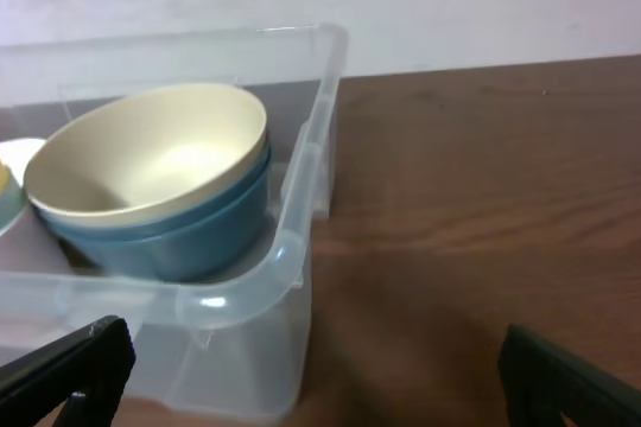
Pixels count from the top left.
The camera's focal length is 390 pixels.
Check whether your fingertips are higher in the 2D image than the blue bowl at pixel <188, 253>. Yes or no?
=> No.
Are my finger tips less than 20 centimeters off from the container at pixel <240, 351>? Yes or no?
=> Yes.
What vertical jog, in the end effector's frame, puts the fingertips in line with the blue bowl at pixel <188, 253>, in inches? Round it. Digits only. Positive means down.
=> 2
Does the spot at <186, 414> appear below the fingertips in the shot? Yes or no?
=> Yes.
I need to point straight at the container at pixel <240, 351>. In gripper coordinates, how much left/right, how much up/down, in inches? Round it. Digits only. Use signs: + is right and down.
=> [-1, 2]
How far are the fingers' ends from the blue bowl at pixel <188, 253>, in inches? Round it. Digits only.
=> 7
